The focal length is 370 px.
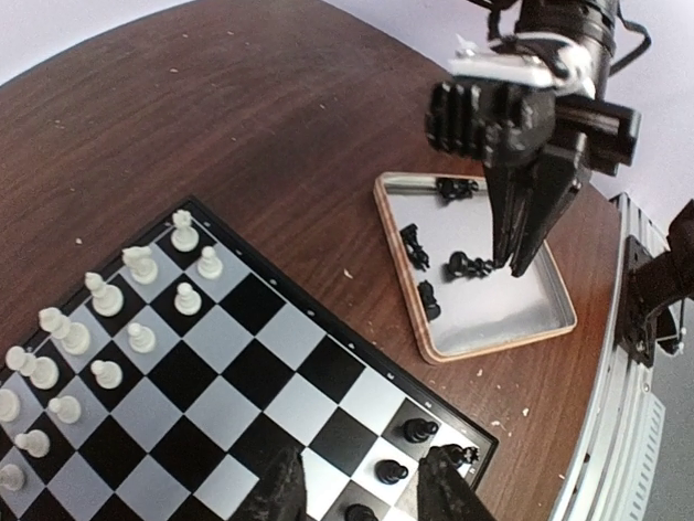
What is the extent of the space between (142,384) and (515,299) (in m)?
0.30

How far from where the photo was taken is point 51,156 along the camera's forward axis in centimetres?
25.2

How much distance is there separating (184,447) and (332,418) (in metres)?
0.09

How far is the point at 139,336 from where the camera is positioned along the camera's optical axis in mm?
179

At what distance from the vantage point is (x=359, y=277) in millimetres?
276

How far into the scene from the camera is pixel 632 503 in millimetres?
227

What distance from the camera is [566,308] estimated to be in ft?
1.00

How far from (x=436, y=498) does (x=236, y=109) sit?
35.6 centimetres

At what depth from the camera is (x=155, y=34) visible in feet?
1.22

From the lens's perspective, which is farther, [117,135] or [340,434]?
[117,135]

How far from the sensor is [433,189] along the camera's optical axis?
0.34 metres

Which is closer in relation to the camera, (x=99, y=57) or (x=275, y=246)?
(x=275, y=246)

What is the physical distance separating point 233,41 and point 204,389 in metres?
0.41

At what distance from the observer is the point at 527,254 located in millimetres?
183

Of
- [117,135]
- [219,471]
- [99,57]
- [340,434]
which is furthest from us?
[99,57]

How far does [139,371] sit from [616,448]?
0.40 m

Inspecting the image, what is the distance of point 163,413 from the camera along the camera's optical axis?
178 mm

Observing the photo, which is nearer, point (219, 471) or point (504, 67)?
point (504, 67)

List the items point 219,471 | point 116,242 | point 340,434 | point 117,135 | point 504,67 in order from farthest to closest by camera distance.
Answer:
point 117,135, point 116,242, point 340,434, point 219,471, point 504,67

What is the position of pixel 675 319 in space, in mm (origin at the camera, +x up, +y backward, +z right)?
(-79, -371, 456)

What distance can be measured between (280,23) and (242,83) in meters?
0.17

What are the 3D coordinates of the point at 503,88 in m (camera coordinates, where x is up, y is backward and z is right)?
(0.054, -0.102, 0.049)

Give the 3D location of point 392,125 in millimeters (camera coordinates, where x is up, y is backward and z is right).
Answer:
(147, -383, 48)
